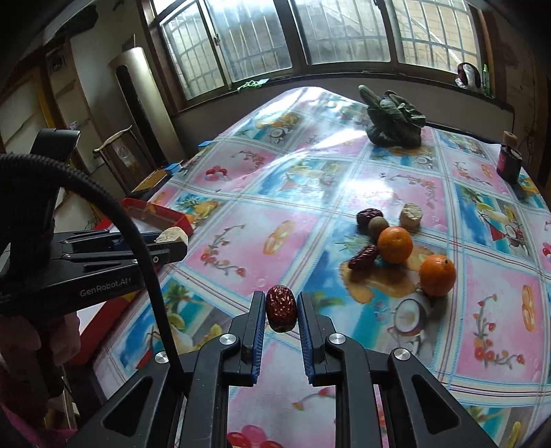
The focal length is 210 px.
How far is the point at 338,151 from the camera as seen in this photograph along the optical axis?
1.166ft

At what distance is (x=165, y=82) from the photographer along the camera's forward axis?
4.521 feet

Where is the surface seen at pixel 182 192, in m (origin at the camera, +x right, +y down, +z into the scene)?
(-0.187, -0.104, 0.378)

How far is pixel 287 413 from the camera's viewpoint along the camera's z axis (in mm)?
115

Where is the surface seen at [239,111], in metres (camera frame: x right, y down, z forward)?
(-0.292, -1.022, 1.381)

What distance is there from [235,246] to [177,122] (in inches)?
83.61

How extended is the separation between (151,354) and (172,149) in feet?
6.63

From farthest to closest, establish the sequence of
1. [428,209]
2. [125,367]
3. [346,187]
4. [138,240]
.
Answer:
[346,187] > [428,209] > [125,367] > [138,240]

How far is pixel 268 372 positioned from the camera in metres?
0.14

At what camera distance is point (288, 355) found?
0.15 m

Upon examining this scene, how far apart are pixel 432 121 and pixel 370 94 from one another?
26.7 cm

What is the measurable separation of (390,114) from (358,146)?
100 millimetres

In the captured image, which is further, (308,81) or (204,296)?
(308,81)

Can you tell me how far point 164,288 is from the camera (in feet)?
0.73

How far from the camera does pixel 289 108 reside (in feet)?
1.46

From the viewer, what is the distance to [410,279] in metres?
0.16

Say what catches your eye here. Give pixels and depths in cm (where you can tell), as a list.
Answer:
- leafy green vegetable [394,120]: 31.1 cm
- pale cut slice [410,214]: 19.4 cm
- windows [344,31]
- brown kiwi [376,224]: 19.1 cm
- dark jar [509,161]

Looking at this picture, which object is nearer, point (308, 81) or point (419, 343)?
point (419, 343)
